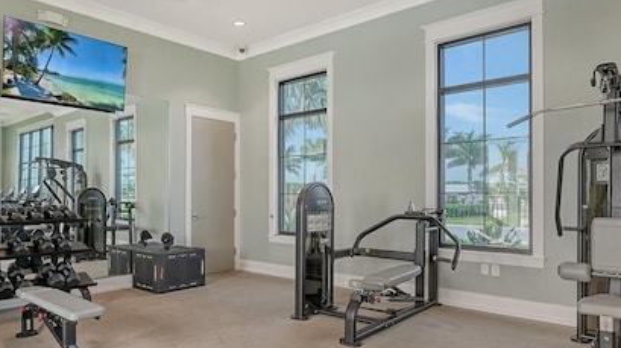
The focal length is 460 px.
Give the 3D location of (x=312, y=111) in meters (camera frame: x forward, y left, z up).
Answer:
(7.27, 0.01, 0.97)

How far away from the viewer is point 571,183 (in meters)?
5.07

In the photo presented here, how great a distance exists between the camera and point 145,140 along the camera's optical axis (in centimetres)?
667

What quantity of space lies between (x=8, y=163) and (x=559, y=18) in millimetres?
6599

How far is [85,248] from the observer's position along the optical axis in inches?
206

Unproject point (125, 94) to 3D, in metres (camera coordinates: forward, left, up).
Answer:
(6.15, 2.59, 1.10)

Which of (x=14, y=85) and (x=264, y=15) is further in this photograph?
(x=264, y=15)

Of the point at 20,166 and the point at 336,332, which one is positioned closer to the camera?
the point at 336,332

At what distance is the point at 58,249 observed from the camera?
194 inches

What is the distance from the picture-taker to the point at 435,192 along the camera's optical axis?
19.5 feet

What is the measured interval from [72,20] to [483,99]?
17.0 feet

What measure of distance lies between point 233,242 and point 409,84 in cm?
389

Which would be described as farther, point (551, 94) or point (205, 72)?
point (205, 72)

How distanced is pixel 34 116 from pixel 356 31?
4.50 meters

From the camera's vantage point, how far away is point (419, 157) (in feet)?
19.9

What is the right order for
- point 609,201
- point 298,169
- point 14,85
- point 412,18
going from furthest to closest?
1. point 298,169
2. point 412,18
3. point 14,85
4. point 609,201

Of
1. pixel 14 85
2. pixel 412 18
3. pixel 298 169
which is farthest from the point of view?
pixel 298 169

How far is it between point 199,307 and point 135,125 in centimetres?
293

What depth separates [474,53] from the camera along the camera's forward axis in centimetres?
589

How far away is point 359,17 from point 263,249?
12.7ft

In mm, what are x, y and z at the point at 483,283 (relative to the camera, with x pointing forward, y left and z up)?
(5552, -1930, -1253)

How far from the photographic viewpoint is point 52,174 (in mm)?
5797

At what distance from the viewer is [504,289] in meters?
5.41
